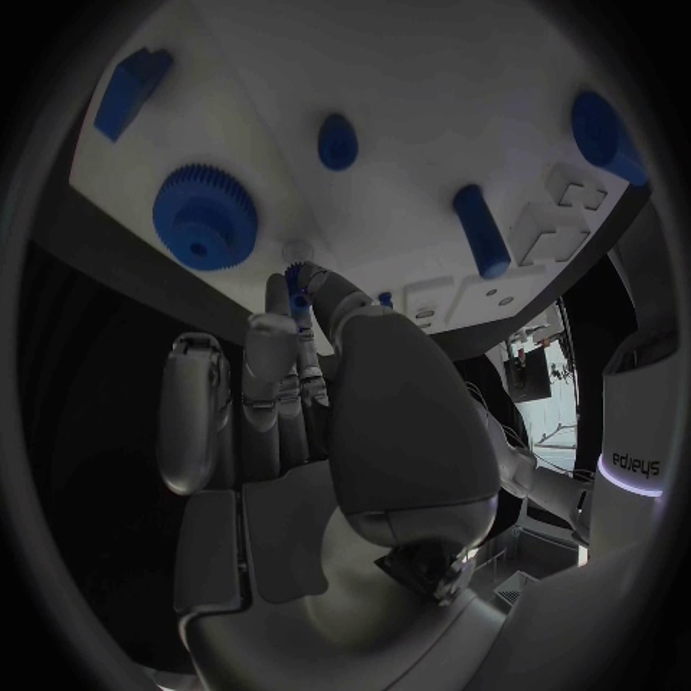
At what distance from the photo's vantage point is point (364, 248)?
0.385 feet

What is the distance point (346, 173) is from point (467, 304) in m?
0.21

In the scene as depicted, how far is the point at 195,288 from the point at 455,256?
0.24 m

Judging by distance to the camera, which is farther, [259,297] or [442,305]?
[442,305]

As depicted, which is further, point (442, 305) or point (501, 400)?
point (501, 400)

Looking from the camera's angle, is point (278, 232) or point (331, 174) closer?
point (331, 174)

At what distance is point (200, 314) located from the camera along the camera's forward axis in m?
0.19

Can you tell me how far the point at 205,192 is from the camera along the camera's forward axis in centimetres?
6.5

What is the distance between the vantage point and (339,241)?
110 millimetres

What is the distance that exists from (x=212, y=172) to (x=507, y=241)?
0.692 feet

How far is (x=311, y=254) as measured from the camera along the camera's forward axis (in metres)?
0.13

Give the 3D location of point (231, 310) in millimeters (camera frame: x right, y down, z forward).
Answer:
(-123, -30, 194)

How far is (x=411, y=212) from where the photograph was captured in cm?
9.0

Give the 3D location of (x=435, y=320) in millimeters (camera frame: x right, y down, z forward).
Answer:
(132, -27, 251)

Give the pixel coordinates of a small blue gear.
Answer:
[298,278]

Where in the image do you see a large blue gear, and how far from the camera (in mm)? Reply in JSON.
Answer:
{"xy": [205, 216], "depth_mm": 72}

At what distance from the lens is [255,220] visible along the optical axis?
0.10 m

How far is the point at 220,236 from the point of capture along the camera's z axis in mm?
81

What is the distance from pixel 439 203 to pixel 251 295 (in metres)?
0.17
